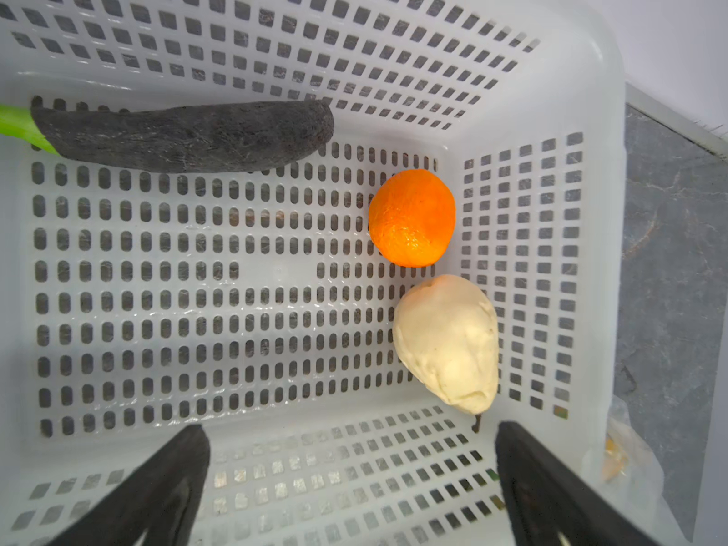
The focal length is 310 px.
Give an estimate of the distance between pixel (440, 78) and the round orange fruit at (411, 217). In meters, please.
0.079 m

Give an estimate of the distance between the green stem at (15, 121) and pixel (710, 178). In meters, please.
0.710 m

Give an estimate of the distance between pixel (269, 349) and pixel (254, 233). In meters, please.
0.073 m

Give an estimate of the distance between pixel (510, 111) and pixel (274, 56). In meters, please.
0.153 m

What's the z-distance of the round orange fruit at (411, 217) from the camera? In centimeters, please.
19.0 cm

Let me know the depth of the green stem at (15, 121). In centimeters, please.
12.9 cm

